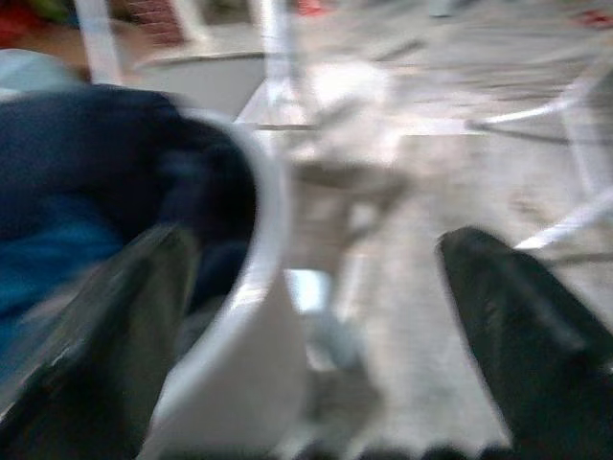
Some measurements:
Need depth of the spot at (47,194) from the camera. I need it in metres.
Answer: 0.181
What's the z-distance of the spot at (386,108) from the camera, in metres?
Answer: 1.151
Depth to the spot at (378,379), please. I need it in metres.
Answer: 0.694
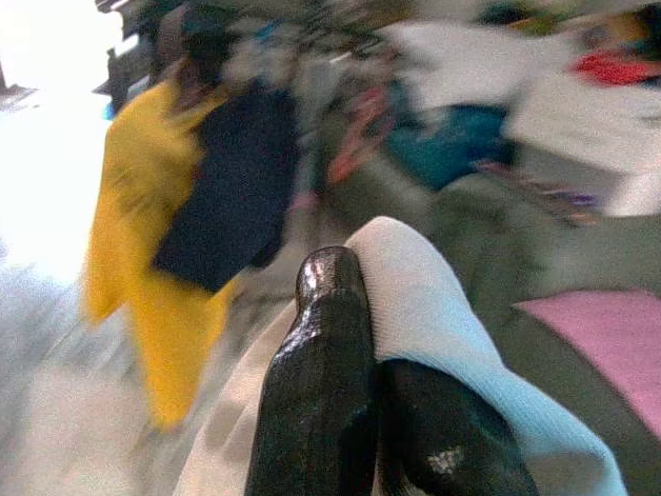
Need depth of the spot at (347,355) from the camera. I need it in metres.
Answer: 0.061
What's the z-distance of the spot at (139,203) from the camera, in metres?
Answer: 0.583
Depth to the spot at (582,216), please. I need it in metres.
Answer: 0.929
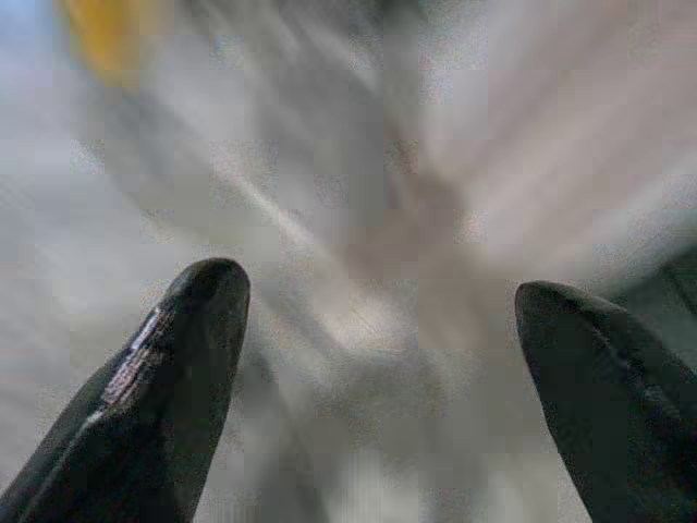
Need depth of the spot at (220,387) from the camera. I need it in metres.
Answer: 0.086
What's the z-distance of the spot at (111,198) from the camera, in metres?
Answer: 0.776
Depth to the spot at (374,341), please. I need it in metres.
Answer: 0.750
